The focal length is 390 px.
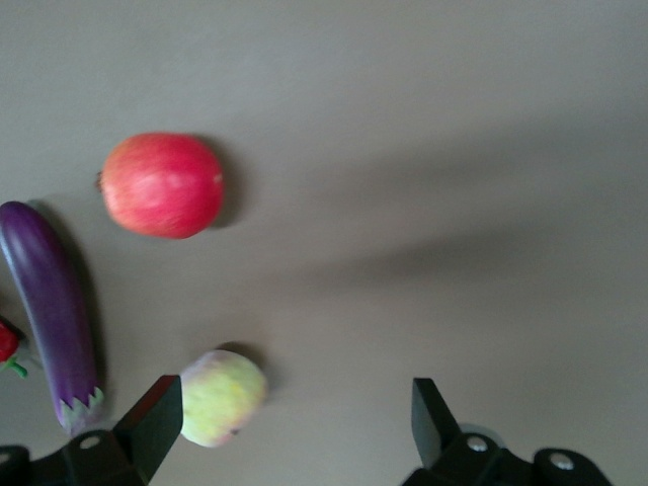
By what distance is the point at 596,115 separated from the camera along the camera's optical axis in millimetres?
283

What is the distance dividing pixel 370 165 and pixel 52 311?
285 mm

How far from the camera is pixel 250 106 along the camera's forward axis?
0.960ft

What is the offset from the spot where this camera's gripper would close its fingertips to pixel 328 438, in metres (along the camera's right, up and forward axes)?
(0.013, -0.133, 0.223)

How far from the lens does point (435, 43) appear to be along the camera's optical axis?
273 mm

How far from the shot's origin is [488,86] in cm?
28.1

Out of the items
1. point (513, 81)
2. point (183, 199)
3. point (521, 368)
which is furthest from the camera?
point (521, 368)

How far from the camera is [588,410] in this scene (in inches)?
14.12

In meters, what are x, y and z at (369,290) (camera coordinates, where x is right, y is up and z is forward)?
(0.036, -0.039, 0.336)

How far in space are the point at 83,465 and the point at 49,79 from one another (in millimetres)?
305

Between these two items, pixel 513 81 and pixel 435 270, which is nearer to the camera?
pixel 513 81

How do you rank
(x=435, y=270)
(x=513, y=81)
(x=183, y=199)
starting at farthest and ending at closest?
(x=435, y=270) > (x=513, y=81) > (x=183, y=199)

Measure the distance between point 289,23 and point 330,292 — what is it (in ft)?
0.69

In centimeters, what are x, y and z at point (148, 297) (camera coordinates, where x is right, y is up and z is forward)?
(-15.9, -4.7, 34.8)

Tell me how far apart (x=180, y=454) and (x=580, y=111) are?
1.563 ft

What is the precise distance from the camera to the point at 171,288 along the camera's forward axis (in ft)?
1.13

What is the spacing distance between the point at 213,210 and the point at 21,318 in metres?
0.23

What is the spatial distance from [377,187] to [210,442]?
0.24 meters

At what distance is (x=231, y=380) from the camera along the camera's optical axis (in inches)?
12.36

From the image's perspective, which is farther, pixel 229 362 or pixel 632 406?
pixel 632 406

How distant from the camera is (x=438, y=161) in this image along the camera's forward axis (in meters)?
0.30

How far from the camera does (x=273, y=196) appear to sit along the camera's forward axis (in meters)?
0.31

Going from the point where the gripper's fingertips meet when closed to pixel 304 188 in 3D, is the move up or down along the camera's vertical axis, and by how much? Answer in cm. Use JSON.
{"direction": "up", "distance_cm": 10.4}

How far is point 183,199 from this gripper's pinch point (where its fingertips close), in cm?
15.2

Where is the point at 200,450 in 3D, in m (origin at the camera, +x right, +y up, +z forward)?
(-0.130, -0.212, 0.401)

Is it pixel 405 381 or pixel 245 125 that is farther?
pixel 405 381

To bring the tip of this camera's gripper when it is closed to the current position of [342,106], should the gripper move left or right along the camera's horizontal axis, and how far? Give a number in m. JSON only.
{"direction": "right", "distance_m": 0.023}
